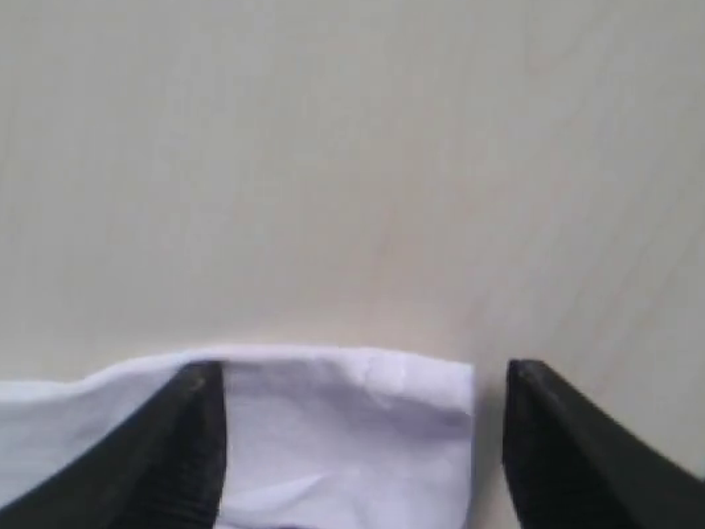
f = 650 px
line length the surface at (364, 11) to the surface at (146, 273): 5.8 cm
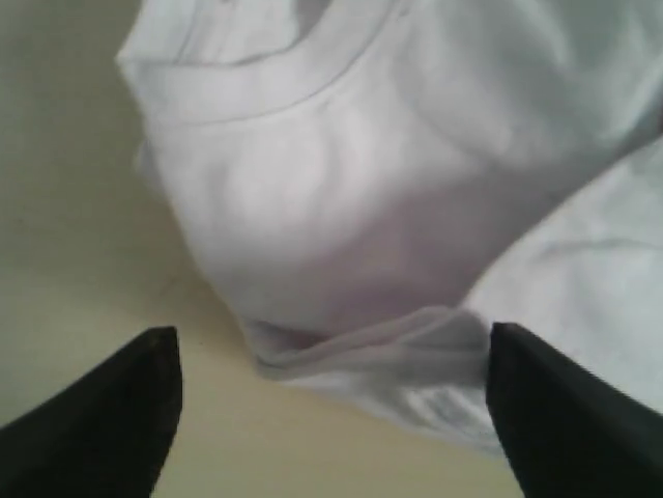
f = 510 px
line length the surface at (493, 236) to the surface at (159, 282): 13.1 cm
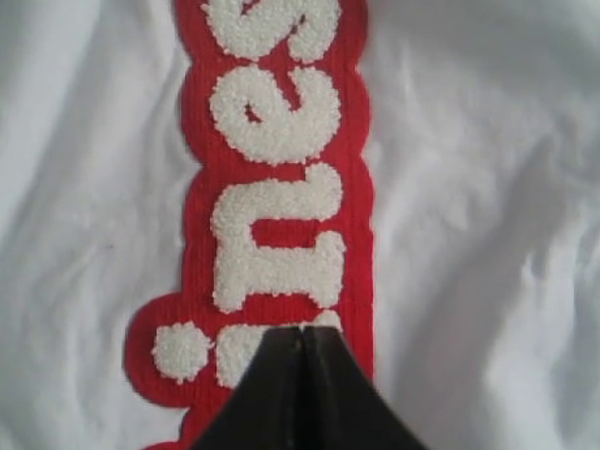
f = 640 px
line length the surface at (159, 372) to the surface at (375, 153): 10.1 cm
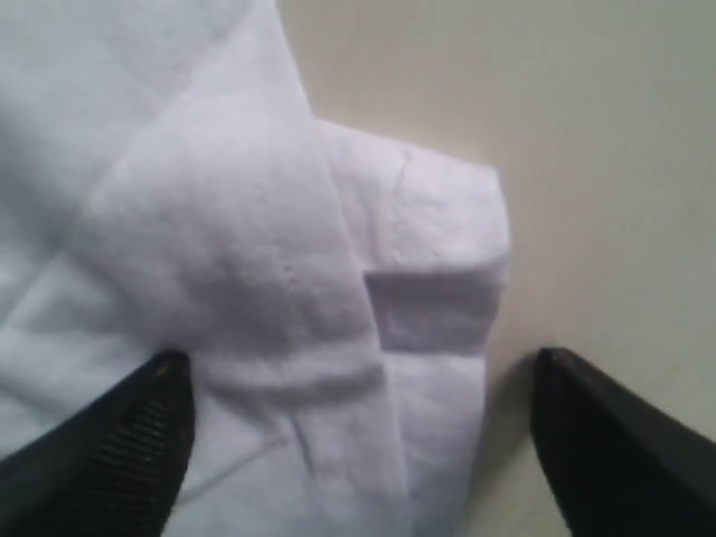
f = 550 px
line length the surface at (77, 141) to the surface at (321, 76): 4.6 cm
